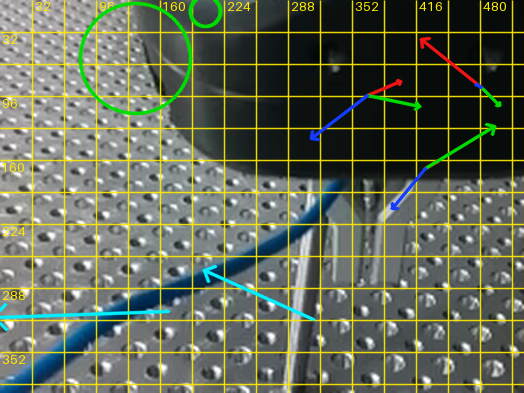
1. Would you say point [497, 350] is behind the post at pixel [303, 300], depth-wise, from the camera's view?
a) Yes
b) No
a) Yes
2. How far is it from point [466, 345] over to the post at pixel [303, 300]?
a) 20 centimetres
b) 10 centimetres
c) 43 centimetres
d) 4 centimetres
b) 10 centimetres
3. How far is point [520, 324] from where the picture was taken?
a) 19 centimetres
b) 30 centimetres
b) 30 centimetres
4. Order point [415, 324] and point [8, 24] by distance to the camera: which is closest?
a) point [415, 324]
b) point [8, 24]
a) point [415, 324]
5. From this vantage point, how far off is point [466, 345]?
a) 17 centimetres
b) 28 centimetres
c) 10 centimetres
b) 28 centimetres
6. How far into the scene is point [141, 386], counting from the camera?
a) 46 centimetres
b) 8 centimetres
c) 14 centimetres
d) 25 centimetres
d) 25 centimetres
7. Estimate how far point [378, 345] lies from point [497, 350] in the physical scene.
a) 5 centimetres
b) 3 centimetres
a) 5 centimetres
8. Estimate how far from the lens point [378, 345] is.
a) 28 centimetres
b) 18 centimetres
a) 28 centimetres
